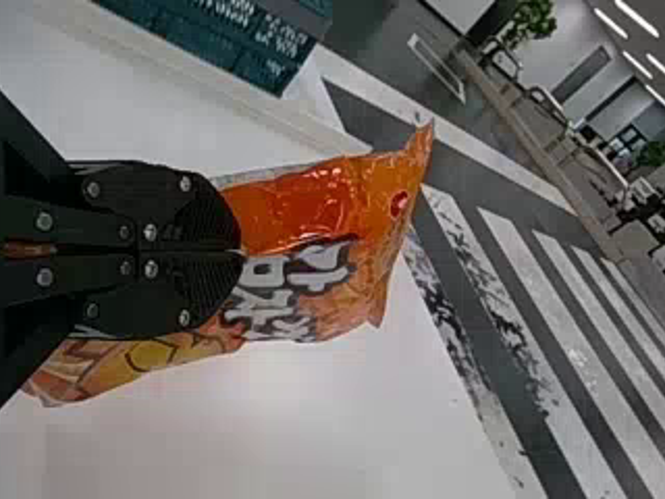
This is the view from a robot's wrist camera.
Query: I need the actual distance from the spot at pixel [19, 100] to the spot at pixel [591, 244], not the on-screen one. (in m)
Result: My estimate is 6.12m.
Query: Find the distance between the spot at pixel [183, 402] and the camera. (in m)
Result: I'd say 0.35m.
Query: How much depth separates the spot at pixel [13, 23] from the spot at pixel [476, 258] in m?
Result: 2.33m behind.
